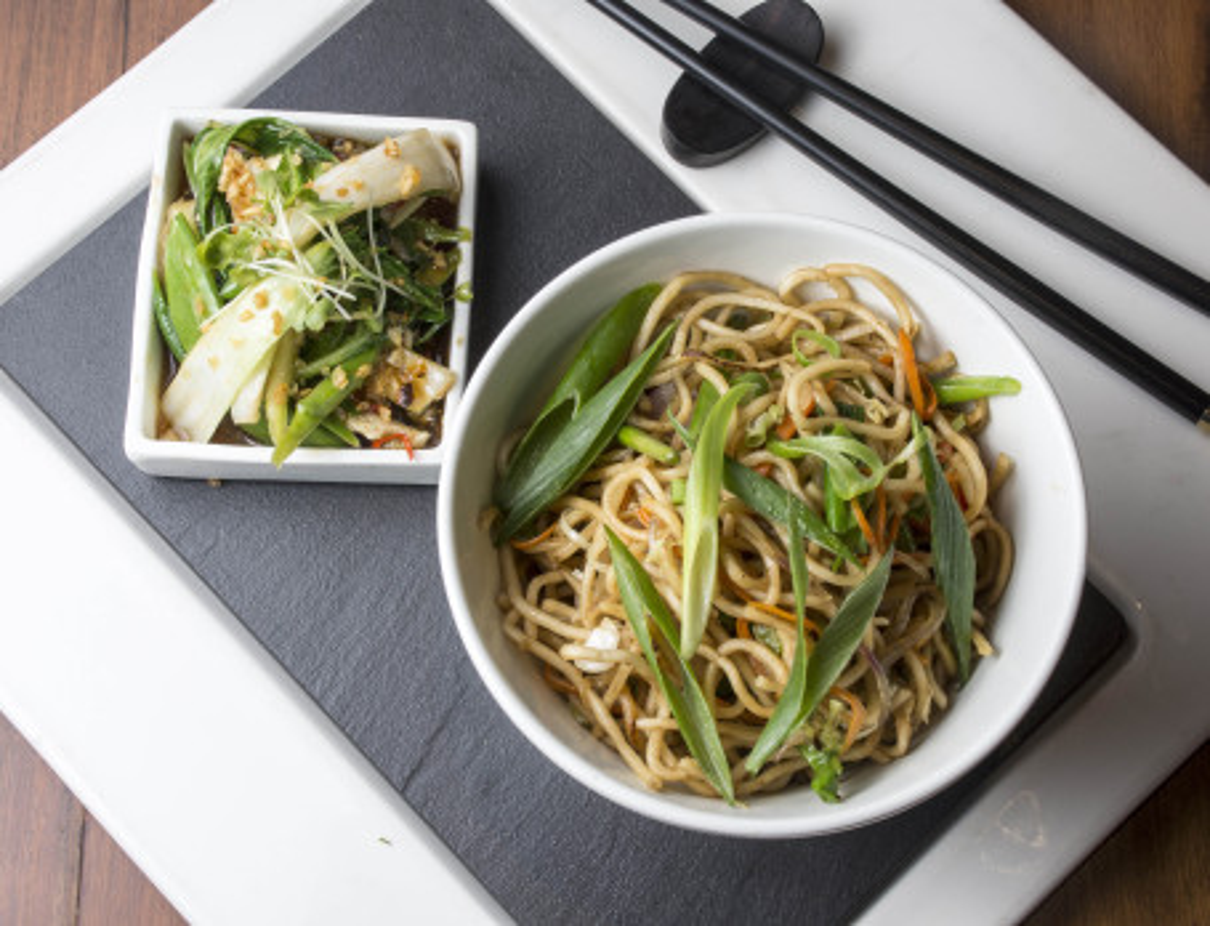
Query: Measure how much further back the white square dish at (155,349) is relative to the white bowl at (1022,509). Give it in cm. Reply in plain English.
Result: Estimated 8.4 cm.
Query: The green vegetable at (674,693) is how far from the camera, in cm? Reply in plain English.
Result: 49.7 cm, roughly.
Query: Could you estimate how far point (623,653) is from the camera, in cm? Reply in plain English.
Result: The depth is 51.0 cm.
Query: The hakka noodle at (751,616) — depth, in cm? Reply in plain English.
Result: The depth is 50.8 cm.
Query: Does point (578,685) sit beyond the 100 cm mark from the camera?
Result: No.
Query: In this picture, how far from the camera is point (921,671), in cm? Reply in plain English.
Result: About 51.3 cm from the camera.
Query: Let me know the depth of point (682,317). Give it in cm. Reply in plain English.
Result: Roughly 54.0 cm from the viewpoint.
